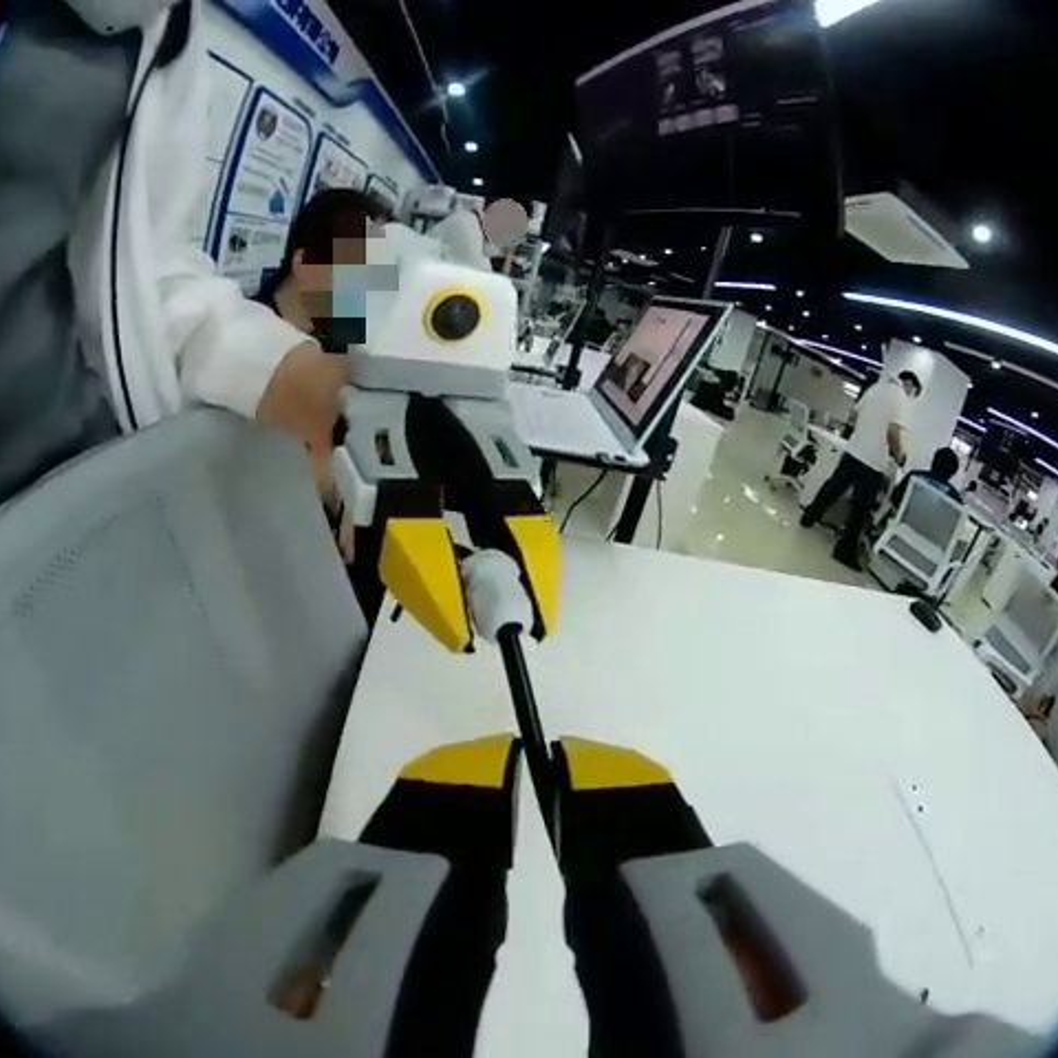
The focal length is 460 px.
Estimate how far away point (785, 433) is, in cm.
420.4
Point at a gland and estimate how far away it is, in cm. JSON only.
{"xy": [492, 594], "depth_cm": 14.1}
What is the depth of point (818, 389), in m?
4.676
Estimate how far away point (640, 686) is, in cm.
44.8
